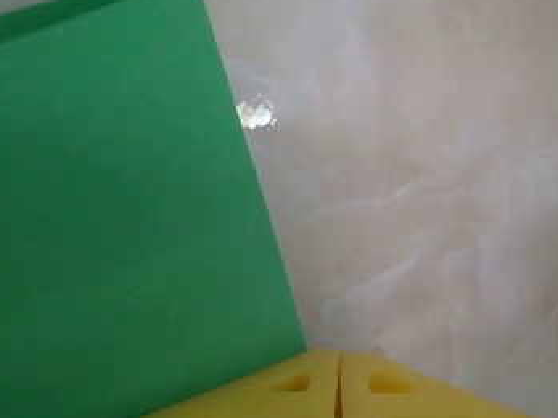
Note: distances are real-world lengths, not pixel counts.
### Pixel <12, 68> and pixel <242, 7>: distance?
approximately 3.3 cm

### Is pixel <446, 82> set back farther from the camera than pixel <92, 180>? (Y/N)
Y

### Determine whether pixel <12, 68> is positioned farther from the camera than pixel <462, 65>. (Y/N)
N

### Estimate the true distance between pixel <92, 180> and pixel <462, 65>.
approximately 7.0 cm

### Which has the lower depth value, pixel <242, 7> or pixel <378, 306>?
pixel <242, 7>

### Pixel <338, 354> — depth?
approximately 8.9 cm

